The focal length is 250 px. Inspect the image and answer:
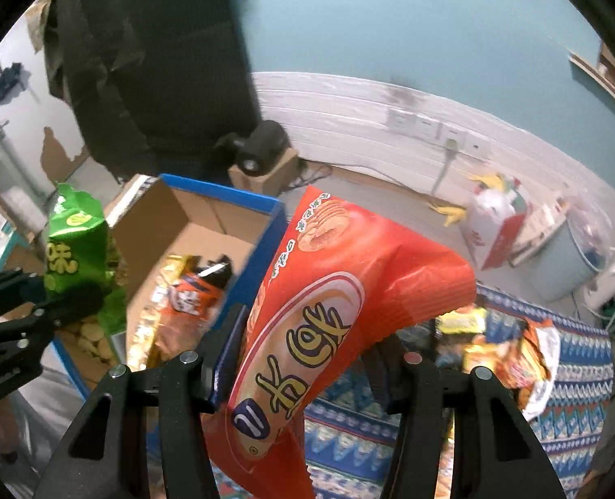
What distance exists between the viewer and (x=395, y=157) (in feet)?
2.612

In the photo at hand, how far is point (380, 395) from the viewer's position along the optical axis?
0.068 m

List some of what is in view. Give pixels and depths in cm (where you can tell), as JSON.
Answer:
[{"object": "blue patterned tablecloth", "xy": [576, 374]}, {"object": "green bag", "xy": [76, 244]}, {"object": "grey bin", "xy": [564, 257]}, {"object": "box", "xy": [177, 220], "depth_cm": 38.9}, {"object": "orange-red snack bag", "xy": [332, 334], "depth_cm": 7.0}, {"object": "orange packet", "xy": [190, 297], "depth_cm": 26.8}]

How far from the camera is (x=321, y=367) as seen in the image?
0.070 metres

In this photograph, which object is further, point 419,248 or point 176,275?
point 176,275

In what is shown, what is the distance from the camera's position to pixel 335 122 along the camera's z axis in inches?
31.19

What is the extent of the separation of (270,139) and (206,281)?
2.382 ft

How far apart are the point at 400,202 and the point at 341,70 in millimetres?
513

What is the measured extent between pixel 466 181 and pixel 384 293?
85.8 cm

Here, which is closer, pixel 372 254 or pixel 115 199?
pixel 372 254

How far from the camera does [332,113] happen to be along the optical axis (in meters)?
0.768

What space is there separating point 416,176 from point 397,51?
1.461ft

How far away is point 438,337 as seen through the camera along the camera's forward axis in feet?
0.818

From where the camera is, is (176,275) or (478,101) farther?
(478,101)

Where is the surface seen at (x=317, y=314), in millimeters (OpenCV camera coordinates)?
(3, 19, 72)

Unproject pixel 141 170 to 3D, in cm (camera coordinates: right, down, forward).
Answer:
(-51.3, -24.6, 62.8)

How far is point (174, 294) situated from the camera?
0.263m

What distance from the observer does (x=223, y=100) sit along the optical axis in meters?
0.695
